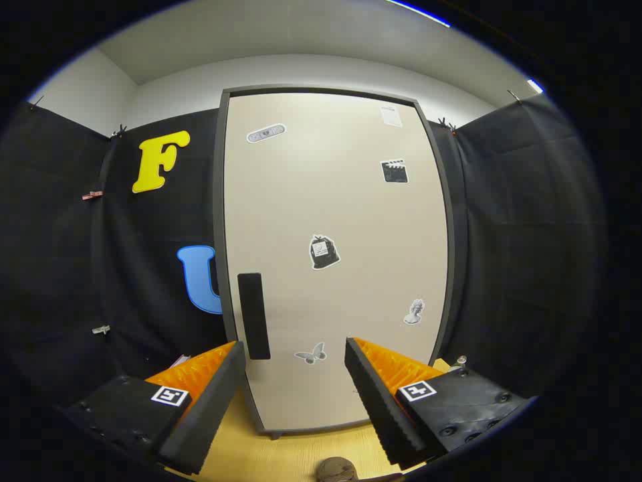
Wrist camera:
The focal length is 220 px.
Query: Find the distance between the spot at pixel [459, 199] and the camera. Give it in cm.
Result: 81.3 centimetres from the camera.
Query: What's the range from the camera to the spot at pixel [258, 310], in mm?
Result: The camera is 272 millimetres from the spot at pixel [258, 310].
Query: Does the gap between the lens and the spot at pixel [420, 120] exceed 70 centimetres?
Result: no
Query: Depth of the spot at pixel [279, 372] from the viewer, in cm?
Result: Depth: 27.5 centimetres.
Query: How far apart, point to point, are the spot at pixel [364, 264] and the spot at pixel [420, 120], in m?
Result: Roughly 0.318 metres.
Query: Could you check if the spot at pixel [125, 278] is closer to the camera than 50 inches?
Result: yes
